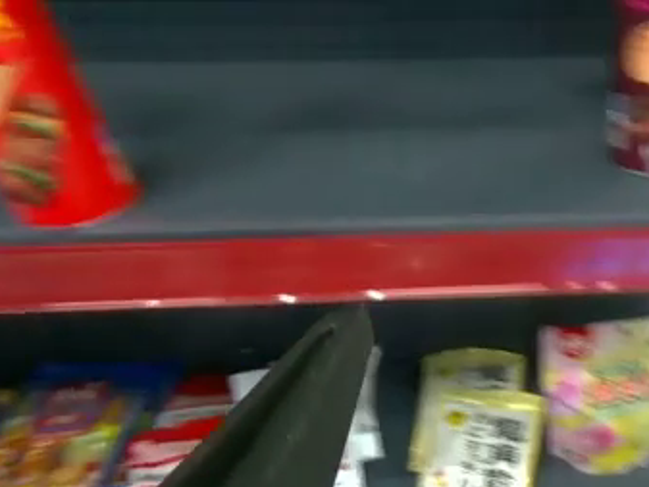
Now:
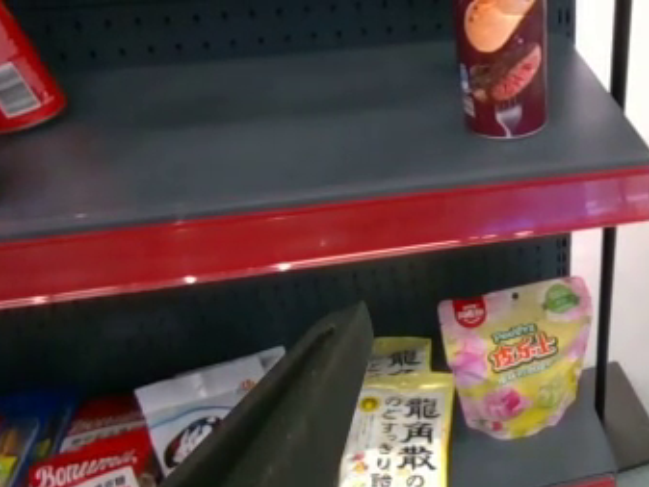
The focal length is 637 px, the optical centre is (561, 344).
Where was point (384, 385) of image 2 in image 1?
[471, 400]
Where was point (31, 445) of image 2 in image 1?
[134, 416]
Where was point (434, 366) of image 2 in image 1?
[525, 387]
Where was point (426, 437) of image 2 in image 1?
[509, 461]
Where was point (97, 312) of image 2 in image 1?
hidden
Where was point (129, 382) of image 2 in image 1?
[228, 363]
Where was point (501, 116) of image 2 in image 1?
out of view
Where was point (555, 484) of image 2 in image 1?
out of view
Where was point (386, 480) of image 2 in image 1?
out of view
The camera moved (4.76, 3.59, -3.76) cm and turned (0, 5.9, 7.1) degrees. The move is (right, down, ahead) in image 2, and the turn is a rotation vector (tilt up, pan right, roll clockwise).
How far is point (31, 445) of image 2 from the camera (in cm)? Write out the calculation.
Same point in image 1: (134, 416)
Lens distortion: small
Without the rotation = (134, 416) rotated by (0, -5.9, -7.1) degrees = (45, 482)
Disparity in y = 482 - 445 = 37 px
Pixels from centre = 482 - 344 = 138 px
Depth = (focal length × move down - pixels from centre × move ahead) / disparity = (637 × 3.59 - 138 × (-3.76)) / 37 = (2286.83 - (-518.88)) / 37 = 2805.71 / 37 = 75.8 cm
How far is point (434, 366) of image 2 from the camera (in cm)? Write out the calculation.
Same point in image 1: (525, 387)
Lens distortion: small
Without the rotation = (525, 387) rotated by (0, -5.9, -7.1) degrees = (464, 396)
Disparity in x = 464 - 434 = 30 px
Pixels from centre = 464 - 561 = -97 px
Depth = (focal length × move right - pixels from centre × move ahead) / disparity = (637 × 4.76 - (-97) × (-3.76)) / 30 = (3032.12 - 364.72) / 30 = 2667.4 / 30 = 88.9 cm
